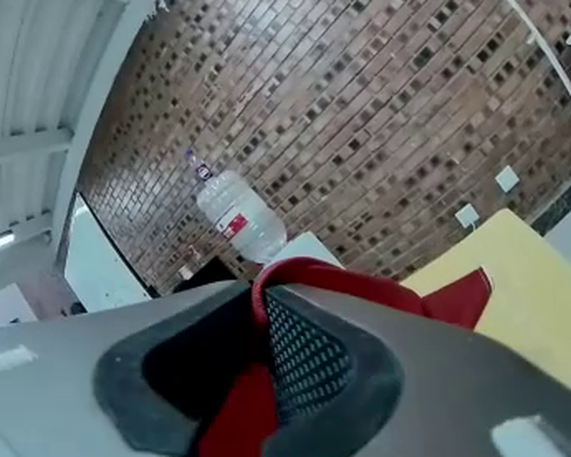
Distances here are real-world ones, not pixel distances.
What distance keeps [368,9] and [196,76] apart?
3.138ft

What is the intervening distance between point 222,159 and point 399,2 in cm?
117.7

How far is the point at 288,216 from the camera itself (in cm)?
135.5

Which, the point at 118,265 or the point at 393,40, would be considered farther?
the point at 118,265

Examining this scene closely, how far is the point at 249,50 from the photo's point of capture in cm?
101.5

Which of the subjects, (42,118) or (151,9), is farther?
(42,118)

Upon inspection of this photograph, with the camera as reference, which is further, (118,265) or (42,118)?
(42,118)

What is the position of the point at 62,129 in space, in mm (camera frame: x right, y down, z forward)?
(-2142, -819, 1730)

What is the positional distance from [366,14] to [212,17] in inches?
31.38

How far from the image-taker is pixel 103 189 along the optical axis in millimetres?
1828

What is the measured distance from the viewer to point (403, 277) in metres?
1.311

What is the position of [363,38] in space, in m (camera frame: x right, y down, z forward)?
(0.362, -0.787, 0.861)

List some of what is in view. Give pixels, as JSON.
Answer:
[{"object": "red tablecloth", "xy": [229, 444]}]

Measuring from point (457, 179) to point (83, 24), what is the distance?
99.60 inches

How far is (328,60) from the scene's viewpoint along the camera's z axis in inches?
37.18

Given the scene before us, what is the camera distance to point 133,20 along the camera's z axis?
1087 mm

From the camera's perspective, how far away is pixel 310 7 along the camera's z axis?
0.847 metres

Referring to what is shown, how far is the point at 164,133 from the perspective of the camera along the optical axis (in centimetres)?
137.9
